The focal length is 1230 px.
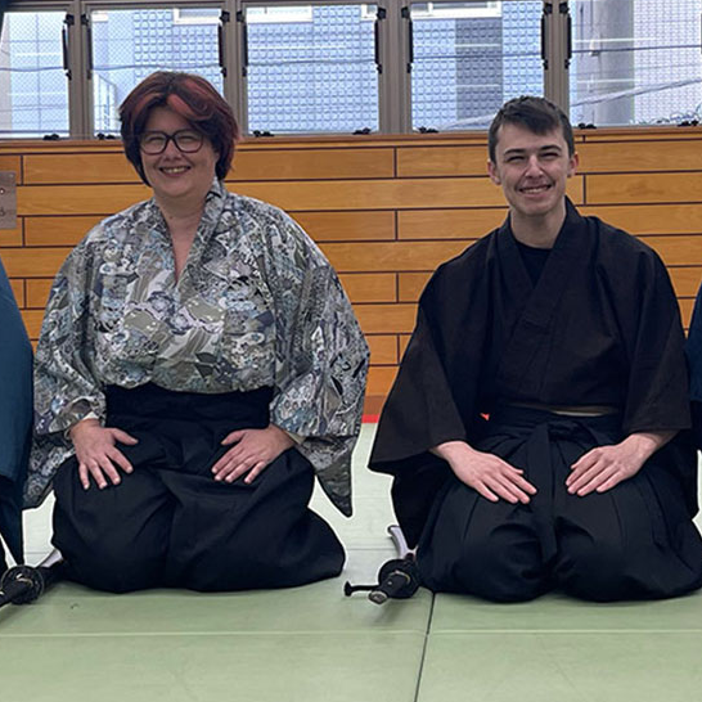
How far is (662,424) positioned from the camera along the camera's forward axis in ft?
9.13

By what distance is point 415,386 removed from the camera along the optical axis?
2942 millimetres

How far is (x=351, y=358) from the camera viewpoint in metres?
3.05

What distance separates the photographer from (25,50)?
23.5 ft

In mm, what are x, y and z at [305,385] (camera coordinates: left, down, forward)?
(110, 81, 2972)

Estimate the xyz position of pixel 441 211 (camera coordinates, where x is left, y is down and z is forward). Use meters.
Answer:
(-0.51, -0.79, 6.91)

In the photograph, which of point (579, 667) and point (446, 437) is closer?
point (579, 667)

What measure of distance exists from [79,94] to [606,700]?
231 inches

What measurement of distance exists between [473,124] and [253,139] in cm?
128

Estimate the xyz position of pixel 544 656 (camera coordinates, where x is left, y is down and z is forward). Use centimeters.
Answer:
(-36, 57, 232)

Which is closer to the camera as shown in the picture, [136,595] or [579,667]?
[579,667]

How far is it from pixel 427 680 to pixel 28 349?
1361 millimetres

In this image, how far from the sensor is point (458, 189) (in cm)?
689

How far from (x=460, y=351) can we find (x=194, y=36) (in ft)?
15.7

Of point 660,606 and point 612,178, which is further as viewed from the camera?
point 612,178

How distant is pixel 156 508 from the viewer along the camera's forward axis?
286 cm

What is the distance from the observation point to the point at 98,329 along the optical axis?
118 inches

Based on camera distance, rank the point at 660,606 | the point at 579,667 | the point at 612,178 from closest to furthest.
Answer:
the point at 579,667
the point at 660,606
the point at 612,178

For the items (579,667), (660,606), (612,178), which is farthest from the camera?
(612,178)

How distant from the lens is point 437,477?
2954 millimetres

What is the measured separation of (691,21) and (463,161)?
62.8 inches

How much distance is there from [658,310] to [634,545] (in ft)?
1.83

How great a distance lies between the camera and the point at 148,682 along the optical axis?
2213mm
